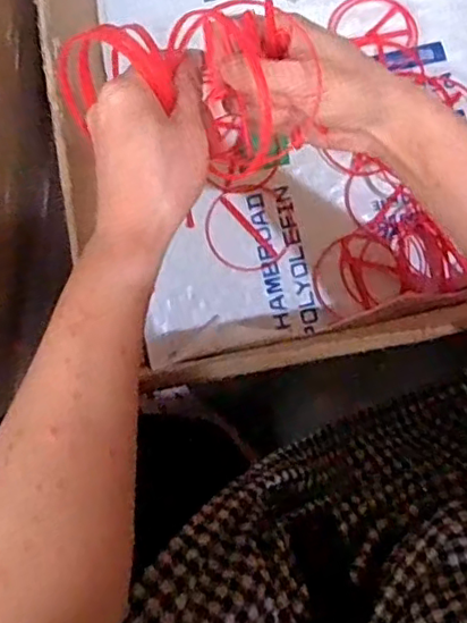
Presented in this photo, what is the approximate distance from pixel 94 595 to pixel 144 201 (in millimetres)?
178

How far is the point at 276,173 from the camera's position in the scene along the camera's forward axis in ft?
2.064

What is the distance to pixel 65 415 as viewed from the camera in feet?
1.026

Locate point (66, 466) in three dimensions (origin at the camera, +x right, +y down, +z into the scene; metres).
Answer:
(-0.075, 0.066, 0.310)

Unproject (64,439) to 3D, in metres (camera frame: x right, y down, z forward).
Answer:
(-0.077, 0.055, 0.311)

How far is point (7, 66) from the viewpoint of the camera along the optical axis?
1.591 ft

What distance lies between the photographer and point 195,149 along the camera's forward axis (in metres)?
0.336

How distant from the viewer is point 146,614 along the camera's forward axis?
0.366m

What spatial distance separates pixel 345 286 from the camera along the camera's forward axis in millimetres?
627

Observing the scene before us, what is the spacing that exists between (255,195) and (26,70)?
24.0 cm

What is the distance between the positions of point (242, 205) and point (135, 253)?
0.323 meters

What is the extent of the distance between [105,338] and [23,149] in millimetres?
276

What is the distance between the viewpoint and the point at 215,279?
2.080 ft

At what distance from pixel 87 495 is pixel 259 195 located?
0.385 metres

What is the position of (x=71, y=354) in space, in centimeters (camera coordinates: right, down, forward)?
(-7.6, 1.7, 31.7)

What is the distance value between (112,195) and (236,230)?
314mm

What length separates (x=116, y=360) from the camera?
0.319 meters

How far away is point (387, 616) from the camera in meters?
0.420
